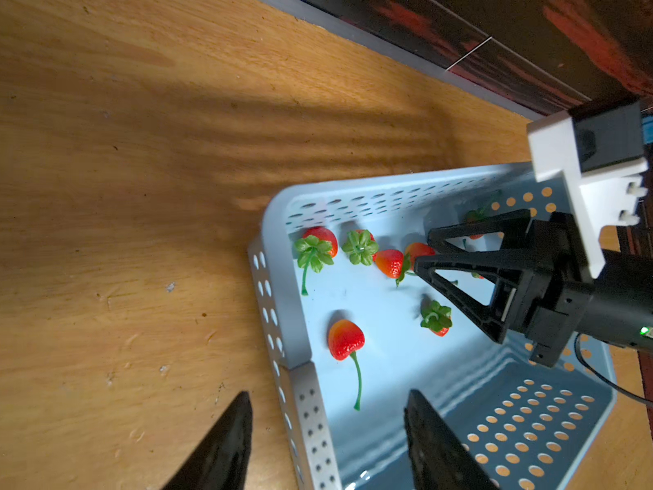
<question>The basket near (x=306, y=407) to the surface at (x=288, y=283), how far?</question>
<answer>45 mm.</answer>
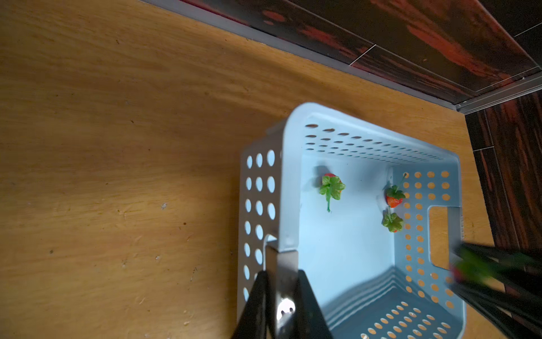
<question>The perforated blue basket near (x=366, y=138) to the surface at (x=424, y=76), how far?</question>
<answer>439 mm.</answer>
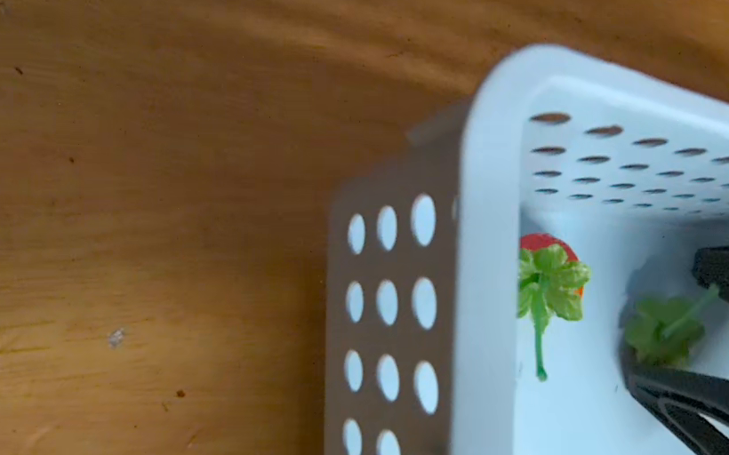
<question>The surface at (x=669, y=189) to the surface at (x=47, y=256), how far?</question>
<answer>191 mm.</answer>
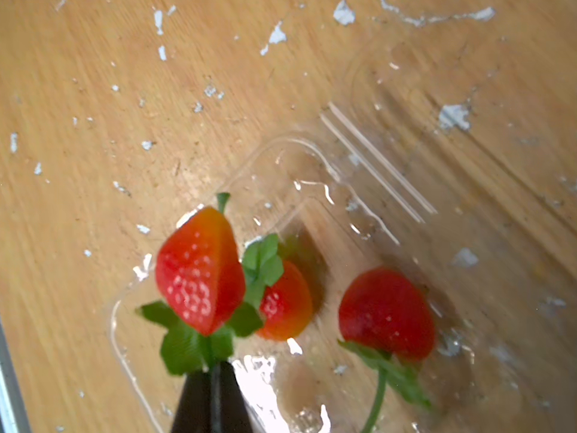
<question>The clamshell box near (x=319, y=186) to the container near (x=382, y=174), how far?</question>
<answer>21 mm.</answer>
